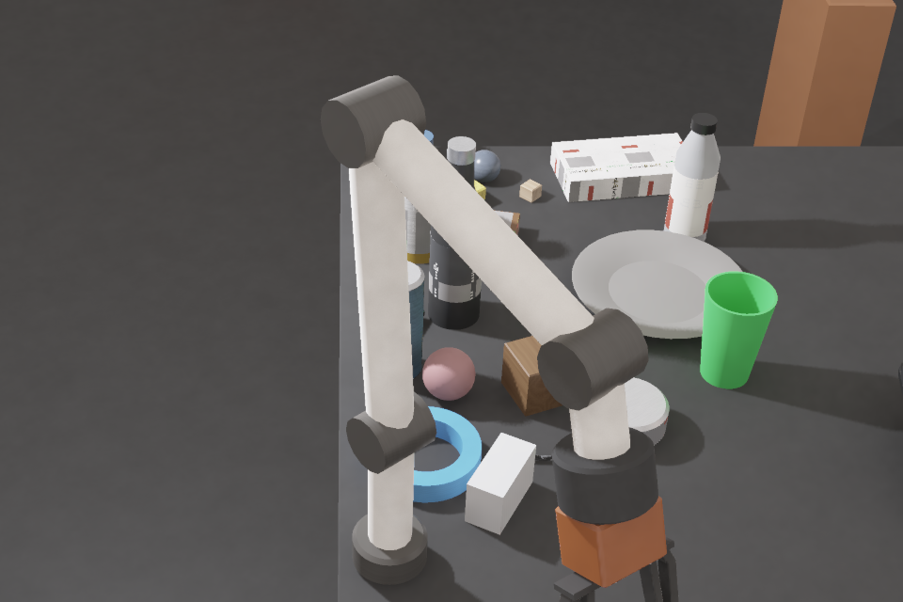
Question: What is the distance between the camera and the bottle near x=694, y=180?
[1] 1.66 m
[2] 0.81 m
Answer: [1]

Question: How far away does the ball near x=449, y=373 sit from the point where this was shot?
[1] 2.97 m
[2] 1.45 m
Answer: [2]

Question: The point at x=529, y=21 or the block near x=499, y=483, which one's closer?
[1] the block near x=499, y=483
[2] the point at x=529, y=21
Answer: [1]

